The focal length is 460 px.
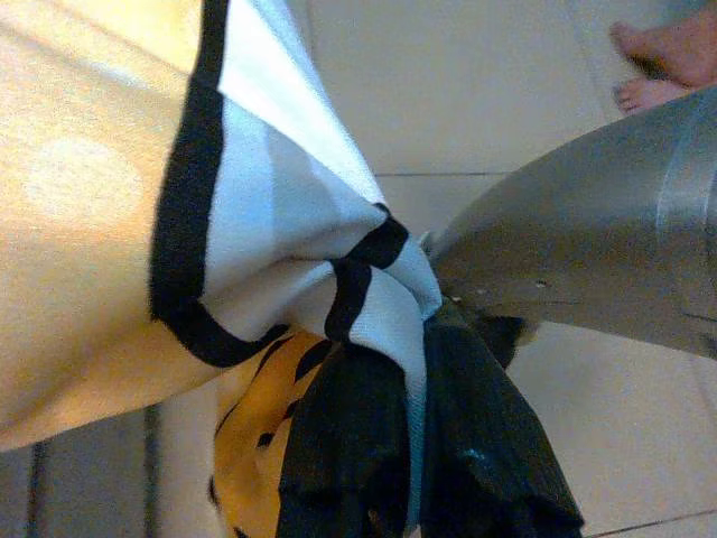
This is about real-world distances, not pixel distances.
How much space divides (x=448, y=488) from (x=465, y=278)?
0.195 metres

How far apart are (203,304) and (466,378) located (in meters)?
0.040

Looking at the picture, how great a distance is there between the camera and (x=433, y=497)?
6.5 centimetres

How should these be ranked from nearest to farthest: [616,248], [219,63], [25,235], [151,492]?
[25,235] < [219,63] < [616,248] < [151,492]

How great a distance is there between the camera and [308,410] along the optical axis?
0.067 meters

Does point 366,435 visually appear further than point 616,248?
No

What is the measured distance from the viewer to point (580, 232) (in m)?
0.179

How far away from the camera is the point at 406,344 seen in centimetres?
7.2

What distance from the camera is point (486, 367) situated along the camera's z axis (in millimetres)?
71

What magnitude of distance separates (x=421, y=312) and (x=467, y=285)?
0.168 meters

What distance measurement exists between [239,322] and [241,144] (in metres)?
0.027

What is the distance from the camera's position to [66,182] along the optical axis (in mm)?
55

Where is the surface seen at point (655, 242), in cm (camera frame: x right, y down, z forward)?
(10.0, -1.0, 15.5)

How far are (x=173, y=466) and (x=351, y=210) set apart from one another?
22.70 inches

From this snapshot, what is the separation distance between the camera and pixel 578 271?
0.612 feet

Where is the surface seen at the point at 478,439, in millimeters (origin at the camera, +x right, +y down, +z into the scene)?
(16, 23, 61)

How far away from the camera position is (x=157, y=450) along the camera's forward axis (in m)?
0.543

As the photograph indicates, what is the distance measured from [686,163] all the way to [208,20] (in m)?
0.148

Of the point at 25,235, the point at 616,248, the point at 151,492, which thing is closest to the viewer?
the point at 25,235

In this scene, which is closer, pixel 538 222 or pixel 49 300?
pixel 49 300

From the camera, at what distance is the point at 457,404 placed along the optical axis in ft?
0.213

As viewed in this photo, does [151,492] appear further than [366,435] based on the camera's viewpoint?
Yes

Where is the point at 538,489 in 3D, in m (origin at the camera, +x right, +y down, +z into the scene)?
(0.022, 0.028, 0.058)
